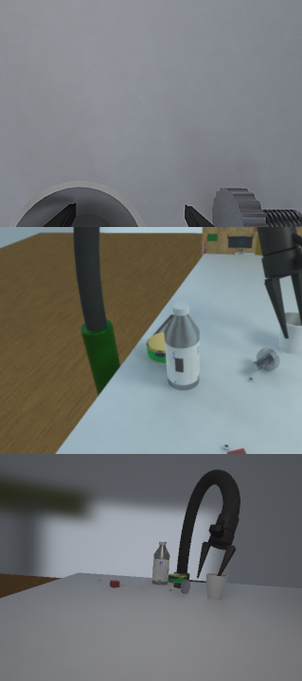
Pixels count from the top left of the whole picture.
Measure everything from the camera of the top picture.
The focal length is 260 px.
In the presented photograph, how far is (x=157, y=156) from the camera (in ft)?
0.690

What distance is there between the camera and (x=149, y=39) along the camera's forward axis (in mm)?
256

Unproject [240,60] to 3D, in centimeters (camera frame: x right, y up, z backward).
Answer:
(8.8, 5.3, -26.3)

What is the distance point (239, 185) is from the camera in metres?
0.213

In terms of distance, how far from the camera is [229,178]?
213 millimetres

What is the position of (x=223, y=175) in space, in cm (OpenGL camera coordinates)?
(5.9, -5.1, -21.4)

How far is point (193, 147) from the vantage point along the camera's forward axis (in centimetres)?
21.9

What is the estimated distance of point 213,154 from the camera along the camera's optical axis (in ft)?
0.719

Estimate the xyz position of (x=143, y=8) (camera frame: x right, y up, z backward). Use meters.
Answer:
(-0.008, 0.110, -0.271)

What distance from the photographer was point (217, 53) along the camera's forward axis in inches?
10.33

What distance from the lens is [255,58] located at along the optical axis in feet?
0.876

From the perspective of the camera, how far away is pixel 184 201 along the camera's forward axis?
20.0 cm
